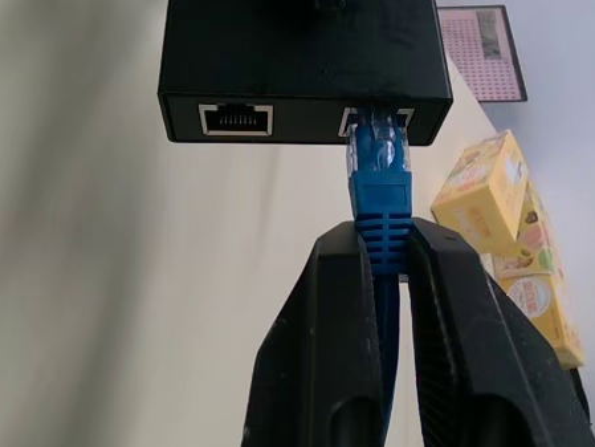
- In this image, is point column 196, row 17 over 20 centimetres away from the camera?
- nope
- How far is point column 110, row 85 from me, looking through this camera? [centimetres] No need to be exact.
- approx. 23 centimetres
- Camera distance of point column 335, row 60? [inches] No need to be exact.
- approx. 4 inches
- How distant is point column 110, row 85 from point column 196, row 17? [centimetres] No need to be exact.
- approx. 13 centimetres
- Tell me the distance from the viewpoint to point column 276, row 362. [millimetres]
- approx. 67 millimetres
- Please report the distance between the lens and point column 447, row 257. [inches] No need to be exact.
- approx. 3 inches
